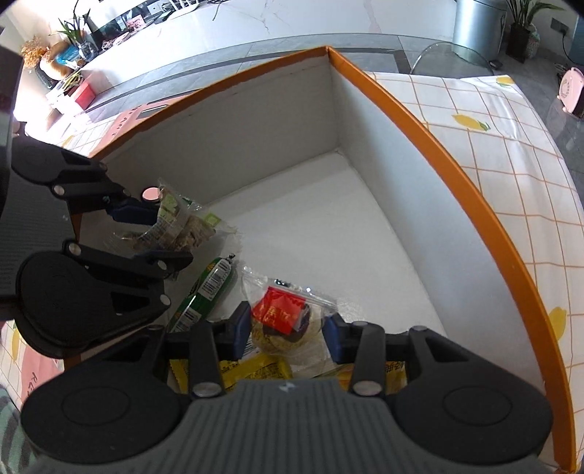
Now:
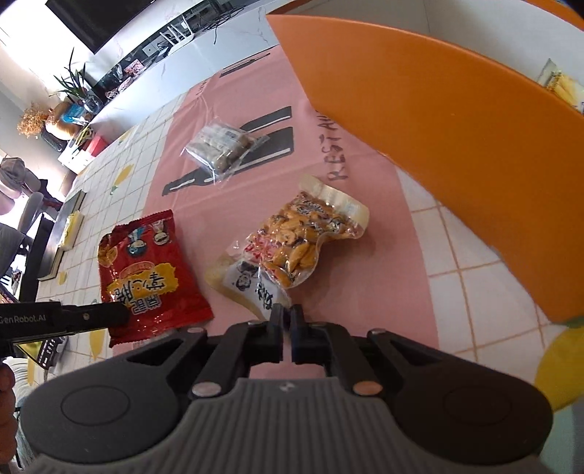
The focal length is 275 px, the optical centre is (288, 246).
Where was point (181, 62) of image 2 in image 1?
[177, 30]
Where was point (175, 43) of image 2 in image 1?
[179, 8]
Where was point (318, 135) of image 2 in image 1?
hidden
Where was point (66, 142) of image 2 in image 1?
[56, 82]
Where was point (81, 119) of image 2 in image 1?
[74, 63]
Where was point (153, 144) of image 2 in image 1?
hidden
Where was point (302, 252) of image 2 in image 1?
hidden
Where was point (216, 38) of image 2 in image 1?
[216, 15]
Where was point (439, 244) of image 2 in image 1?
hidden
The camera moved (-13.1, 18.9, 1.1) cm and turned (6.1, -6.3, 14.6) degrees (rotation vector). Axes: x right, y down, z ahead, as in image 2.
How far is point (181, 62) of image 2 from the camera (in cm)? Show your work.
Same point in image 1: (177, 30)
Lens distortion: too large to triangulate
Depth ~ 127.7 cm
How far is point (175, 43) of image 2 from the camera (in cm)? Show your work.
Same point in image 1: (179, 8)
Lens distortion: too large to triangulate
Depth ~ 129.1 cm
